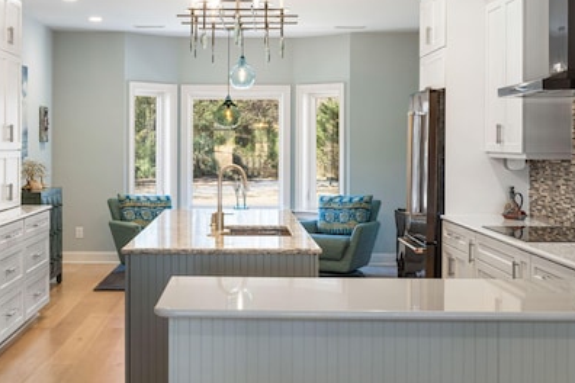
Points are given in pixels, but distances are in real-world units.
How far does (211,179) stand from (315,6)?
126 inches

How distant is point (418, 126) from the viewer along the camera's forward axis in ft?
17.2

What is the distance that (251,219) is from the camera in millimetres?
4950

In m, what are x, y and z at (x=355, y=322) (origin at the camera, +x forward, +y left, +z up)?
(2.10, -0.19, -0.36)

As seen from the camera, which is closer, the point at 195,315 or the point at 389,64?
the point at 195,315

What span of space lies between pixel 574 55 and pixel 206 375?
108 inches

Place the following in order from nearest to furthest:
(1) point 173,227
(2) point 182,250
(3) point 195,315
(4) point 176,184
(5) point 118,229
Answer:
(3) point 195,315 → (2) point 182,250 → (1) point 173,227 → (5) point 118,229 → (4) point 176,184

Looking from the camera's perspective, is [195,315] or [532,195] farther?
[532,195]

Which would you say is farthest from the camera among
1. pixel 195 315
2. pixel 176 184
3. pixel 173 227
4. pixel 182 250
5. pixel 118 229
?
pixel 176 184

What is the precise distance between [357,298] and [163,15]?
5.97 meters

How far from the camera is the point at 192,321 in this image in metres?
2.10

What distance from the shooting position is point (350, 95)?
869 cm

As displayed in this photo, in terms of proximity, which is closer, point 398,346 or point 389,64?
point 398,346

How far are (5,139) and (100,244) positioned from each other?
347cm

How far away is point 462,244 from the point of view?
4646 mm

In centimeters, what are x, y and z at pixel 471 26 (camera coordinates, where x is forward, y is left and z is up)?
(509, -127, 114)

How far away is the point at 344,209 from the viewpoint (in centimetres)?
779

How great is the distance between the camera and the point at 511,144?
184 inches

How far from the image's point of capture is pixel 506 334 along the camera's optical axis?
2.09 m

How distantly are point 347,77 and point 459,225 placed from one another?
14.1 feet

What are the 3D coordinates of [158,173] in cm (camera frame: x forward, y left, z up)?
(927, 159, 23)

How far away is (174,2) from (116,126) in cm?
233

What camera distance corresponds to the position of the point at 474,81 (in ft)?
16.8
